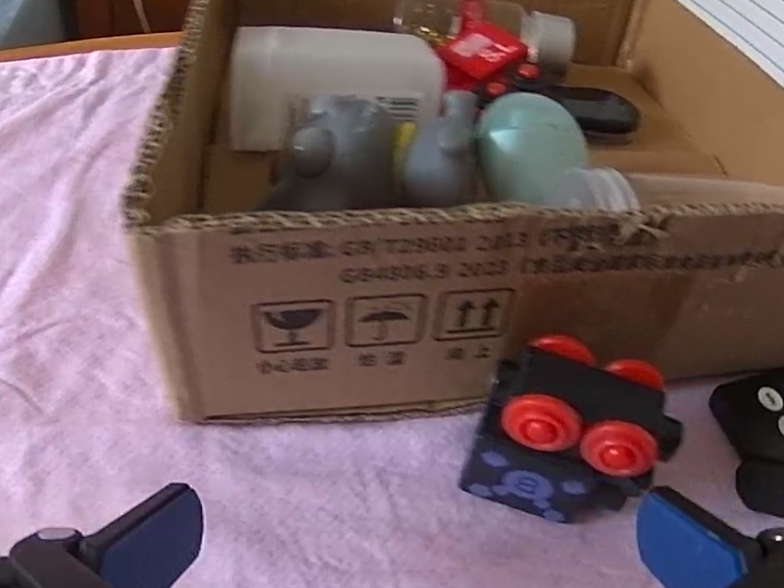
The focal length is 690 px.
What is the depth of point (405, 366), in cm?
19.5
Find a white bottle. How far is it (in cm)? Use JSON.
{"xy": [327, 83], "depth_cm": 24.5}
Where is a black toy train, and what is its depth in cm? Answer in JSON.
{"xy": [567, 438], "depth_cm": 16.9}
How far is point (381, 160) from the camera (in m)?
0.217
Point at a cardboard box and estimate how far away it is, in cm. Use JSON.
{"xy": [521, 300], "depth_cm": 18.4}
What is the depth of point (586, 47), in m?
0.388
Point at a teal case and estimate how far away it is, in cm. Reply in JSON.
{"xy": [530, 138], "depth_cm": 23.0}
